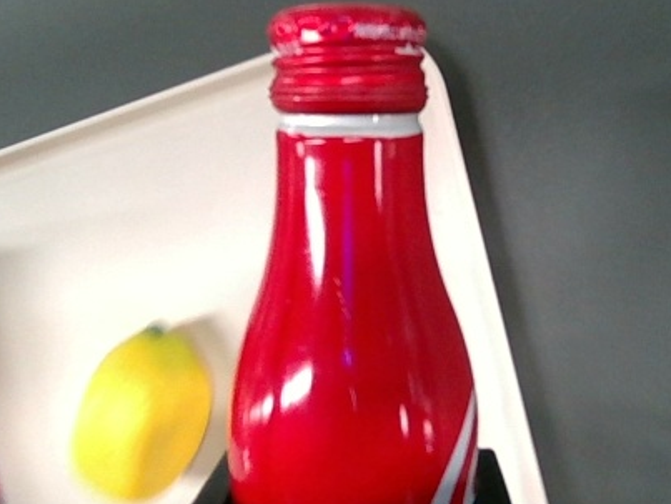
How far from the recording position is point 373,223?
0.330 ft

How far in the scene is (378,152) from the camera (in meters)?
0.10

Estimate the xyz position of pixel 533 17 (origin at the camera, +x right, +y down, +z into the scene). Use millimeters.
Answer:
(74, -87, 233)

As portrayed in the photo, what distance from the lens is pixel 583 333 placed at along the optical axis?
24.0cm

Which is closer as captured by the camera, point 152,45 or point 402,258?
point 402,258

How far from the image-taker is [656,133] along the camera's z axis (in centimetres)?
22.3

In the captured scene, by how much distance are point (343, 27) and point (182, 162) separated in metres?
0.21

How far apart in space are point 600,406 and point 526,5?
15.6cm

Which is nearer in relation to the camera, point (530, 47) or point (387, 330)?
point (387, 330)

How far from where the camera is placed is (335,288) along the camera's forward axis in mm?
102

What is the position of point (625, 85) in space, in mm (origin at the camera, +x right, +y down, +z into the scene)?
(105, -61, 225)

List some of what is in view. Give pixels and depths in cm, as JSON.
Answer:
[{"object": "tray", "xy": [85, 210], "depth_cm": 31.1}]

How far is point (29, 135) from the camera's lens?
31.7 centimetres

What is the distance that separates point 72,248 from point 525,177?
21.3 centimetres

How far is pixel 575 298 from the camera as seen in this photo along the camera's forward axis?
0.24 metres

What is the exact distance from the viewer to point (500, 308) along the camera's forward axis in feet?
0.82

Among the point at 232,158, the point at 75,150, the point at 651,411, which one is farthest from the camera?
the point at 75,150

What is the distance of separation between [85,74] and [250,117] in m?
0.09
